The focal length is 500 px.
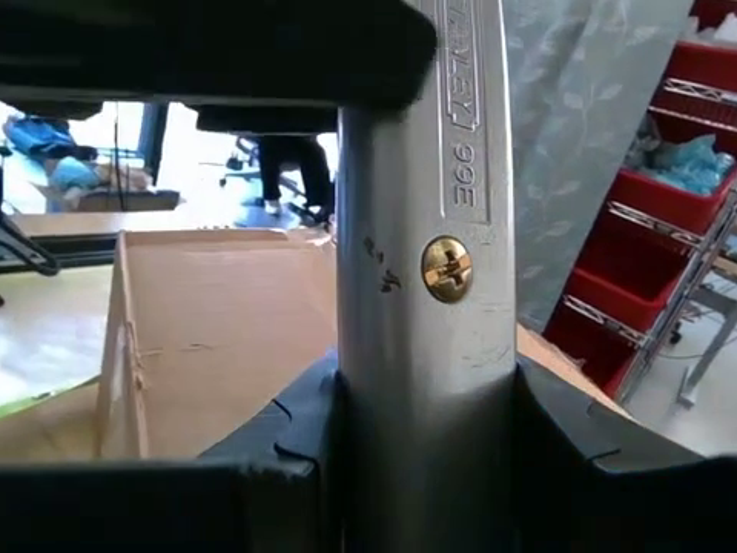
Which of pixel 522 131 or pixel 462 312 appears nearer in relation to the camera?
pixel 462 312

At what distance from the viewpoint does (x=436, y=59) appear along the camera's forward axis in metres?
0.086

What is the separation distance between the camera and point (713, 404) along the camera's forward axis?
105.81 inches

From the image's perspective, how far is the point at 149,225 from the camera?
0.781 meters

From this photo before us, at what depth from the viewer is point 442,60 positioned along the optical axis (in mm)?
87

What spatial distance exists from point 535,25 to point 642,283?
35.59 inches

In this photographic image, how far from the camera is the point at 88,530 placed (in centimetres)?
3.5

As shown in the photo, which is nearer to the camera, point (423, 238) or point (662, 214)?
point (423, 238)

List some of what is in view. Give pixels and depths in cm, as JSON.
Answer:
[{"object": "box", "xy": [214, 331], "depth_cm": 27.0}]

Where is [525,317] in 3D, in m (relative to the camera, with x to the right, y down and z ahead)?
(0.552, 0.143, 1.735)

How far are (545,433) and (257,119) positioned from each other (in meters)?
0.111

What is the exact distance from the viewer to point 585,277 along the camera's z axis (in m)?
1.633

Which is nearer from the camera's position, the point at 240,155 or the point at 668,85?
the point at 668,85

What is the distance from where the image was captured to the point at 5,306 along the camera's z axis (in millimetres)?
495

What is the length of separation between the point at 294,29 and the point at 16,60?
1.46 inches

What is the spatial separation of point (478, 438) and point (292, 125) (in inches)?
3.80

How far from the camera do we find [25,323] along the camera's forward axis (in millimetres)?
483

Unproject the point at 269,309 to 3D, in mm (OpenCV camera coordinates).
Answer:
(-60, 20, 301)
